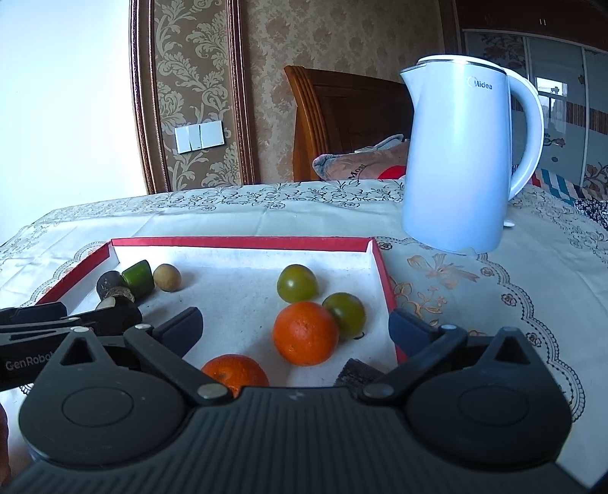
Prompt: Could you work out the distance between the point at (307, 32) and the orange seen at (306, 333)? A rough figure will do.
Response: 54 in.

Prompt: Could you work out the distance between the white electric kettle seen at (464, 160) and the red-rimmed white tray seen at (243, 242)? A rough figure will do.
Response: 10 in.

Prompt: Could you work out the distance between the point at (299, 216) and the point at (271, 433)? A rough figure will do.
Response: 15 in.

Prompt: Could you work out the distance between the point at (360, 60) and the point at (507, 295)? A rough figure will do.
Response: 61 in.

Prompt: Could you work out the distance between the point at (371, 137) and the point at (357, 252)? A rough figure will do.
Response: 50 in.

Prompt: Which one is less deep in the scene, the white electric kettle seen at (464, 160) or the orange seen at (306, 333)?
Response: The orange.

